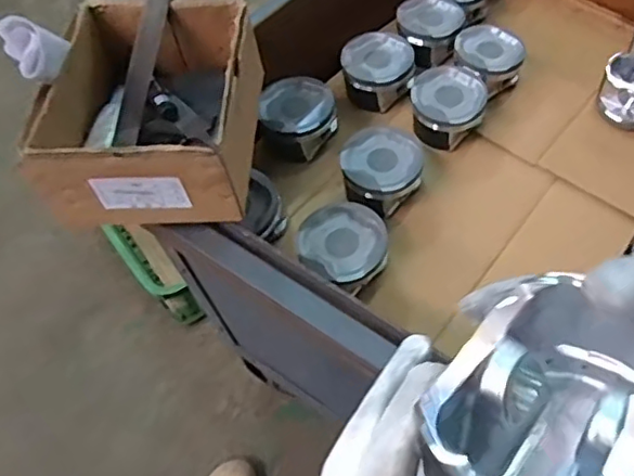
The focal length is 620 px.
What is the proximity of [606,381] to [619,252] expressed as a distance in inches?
19.83

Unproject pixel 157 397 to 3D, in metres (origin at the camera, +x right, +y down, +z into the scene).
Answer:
(-0.267, 0.281, 1.198)

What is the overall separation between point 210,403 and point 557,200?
72.7 centimetres

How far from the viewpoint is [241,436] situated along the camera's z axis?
1157 mm

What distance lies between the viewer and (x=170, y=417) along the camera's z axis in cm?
113.2

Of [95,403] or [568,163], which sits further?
[95,403]

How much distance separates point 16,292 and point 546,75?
3.284 feet

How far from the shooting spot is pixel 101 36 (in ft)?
2.021

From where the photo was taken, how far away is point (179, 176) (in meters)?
0.515

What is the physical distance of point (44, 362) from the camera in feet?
3.994

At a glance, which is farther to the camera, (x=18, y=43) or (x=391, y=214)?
(x=391, y=214)

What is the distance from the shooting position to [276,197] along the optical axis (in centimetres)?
70.0

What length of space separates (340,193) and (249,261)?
21.0 centimetres

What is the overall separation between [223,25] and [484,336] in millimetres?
477

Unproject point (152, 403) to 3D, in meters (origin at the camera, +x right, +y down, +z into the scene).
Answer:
(-0.275, 0.291, 1.195)

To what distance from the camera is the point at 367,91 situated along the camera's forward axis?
776 mm

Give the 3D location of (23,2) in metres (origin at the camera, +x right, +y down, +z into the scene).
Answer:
(-0.679, -0.569, 1.642)

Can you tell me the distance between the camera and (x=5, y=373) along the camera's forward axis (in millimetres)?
1225

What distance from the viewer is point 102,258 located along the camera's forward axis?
125.9 cm

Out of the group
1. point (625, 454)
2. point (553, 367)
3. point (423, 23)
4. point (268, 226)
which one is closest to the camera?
point (625, 454)

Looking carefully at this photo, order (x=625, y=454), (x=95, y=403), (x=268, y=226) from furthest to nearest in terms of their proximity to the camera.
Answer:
(x=95, y=403) → (x=268, y=226) → (x=625, y=454)

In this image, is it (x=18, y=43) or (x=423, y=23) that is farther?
(x=423, y=23)

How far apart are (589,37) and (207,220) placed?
643 mm
